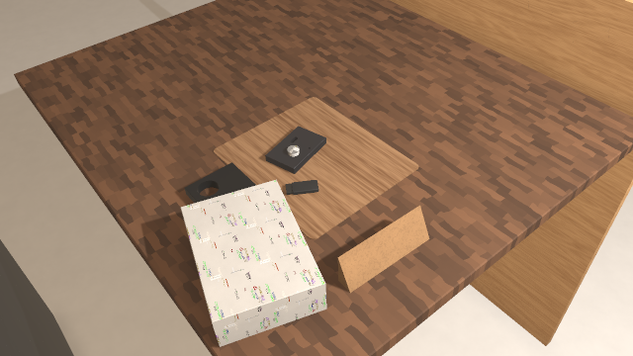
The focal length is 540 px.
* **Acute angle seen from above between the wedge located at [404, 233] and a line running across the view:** 37°
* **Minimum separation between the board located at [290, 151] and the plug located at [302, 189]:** 26 millimetres
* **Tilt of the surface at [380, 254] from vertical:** 27°
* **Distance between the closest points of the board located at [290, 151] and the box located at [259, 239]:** 75 millimetres
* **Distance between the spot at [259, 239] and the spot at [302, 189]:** 162 millimetres
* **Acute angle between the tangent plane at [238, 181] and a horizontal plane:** 0°
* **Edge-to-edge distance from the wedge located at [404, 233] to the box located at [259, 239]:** 32 millimetres
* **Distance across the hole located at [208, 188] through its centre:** 35 millimetres
